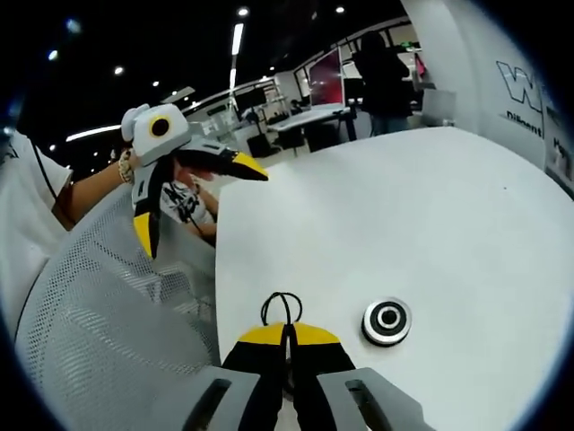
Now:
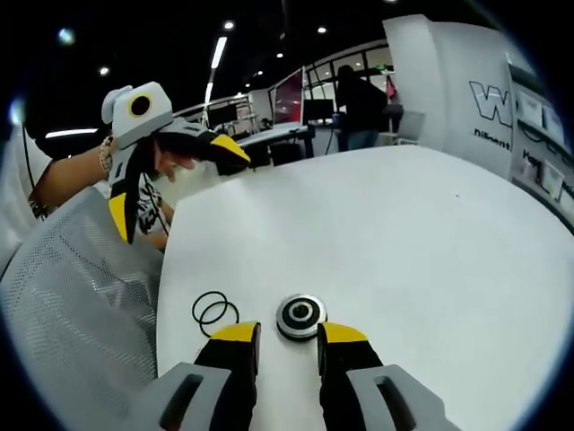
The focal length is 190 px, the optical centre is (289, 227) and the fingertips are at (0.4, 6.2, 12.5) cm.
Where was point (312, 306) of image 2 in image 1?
[399, 311]
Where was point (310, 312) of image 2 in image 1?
[398, 317]
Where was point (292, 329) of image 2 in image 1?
[380, 335]
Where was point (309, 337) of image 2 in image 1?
[394, 343]
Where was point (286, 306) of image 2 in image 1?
[373, 311]
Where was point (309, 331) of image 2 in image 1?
[397, 338]
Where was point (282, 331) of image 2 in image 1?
[368, 336]
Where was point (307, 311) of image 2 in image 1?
[395, 316]
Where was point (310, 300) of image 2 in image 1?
[396, 304]
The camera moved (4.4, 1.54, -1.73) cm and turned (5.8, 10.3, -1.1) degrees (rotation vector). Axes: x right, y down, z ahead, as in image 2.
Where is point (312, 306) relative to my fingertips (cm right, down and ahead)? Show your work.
In image 1: (399, 311)
Lens distortion: too large to triangulate
Depth ≈ 14.5 cm
Right of the camera ≈ 1.9 cm
Down from the camera ≈ 6.5 cm
From the fingertips = (right, down, depth) - fingertips = (1.9, 6.5, 14.5) - (0.4, 6.2, 12.5) = (1.5, 0.3, 2.0) cm
Is that point where the fingertips would close? no
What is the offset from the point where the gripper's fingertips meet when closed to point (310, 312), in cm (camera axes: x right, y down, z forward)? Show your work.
In image 1: (398, 317)
Lens distortion: too large to triangulate
Depth ≈ 14.0 cm
Right of the camera ≈ 1.7 cm
Down from the camera ≈ 6.7 cm
From the fingertips = (right, down, depth) - fingertips = (1.7, 6.7, 14.0) - (0.4, 6.2, 12.5) = (1.3, 0.5, 1.5) cm
Is that point where the fingertips would close? maybe
